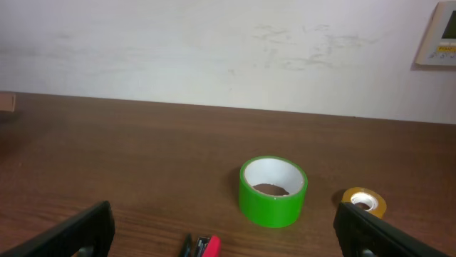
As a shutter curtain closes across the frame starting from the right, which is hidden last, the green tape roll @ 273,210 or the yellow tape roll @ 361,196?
the green tape roll
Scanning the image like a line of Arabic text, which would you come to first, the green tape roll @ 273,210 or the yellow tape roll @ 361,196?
the yellow tape roll
